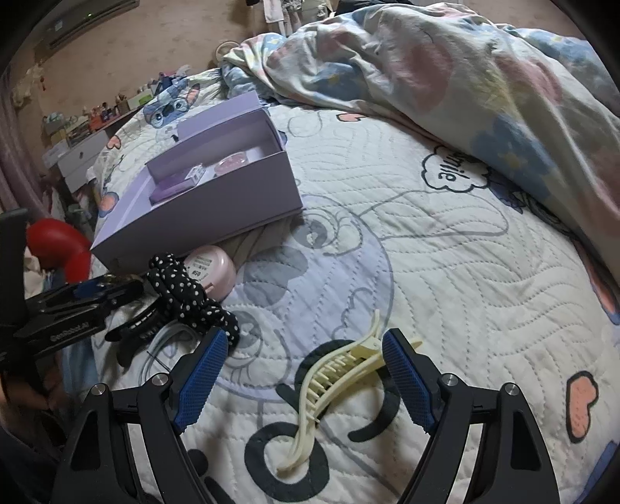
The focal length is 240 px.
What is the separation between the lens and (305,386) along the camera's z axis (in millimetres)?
118

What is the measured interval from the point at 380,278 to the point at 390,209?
0.250ft

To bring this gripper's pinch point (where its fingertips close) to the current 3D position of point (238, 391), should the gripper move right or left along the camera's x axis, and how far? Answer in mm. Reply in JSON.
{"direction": "left", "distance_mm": 44}

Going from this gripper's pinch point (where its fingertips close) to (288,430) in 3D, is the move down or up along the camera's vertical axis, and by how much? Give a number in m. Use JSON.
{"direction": "down", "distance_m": 0.060}

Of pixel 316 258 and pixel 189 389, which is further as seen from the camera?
pixel 316 258

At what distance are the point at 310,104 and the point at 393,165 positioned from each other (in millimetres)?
335

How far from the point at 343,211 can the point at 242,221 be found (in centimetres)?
9.2

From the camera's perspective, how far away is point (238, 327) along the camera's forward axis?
0.534 feet

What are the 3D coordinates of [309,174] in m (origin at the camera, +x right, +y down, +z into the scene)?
(0.003, -0.101, 0.254)

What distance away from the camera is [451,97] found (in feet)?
0.676

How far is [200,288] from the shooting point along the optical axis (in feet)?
0.501

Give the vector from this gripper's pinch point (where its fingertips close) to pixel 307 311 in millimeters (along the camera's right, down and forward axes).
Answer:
(0, -4, 34)

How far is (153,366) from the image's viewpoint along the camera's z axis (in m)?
0.146

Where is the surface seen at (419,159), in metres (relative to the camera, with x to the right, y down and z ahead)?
(0.144, -0.134, 0.257)

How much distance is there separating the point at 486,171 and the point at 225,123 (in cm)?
37.8

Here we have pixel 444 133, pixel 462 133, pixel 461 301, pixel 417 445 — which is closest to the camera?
pixel 417 445

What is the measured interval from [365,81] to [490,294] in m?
0.418

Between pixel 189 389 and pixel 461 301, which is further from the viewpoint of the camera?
pixel 461 301

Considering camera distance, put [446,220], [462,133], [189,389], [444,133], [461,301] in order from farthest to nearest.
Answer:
[444,133], [462,133], [446,220], [461,301], [189,389]

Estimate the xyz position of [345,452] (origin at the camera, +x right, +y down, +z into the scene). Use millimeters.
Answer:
(22, 105, 102)

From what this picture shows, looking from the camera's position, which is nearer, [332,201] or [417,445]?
[417,445]

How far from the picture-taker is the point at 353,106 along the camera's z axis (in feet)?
1.205

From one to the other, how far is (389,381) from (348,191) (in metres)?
0.177

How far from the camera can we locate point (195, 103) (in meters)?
0.671

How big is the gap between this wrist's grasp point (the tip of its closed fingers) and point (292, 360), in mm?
30

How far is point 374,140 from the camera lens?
0.929 ft

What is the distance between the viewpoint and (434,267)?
0.165m
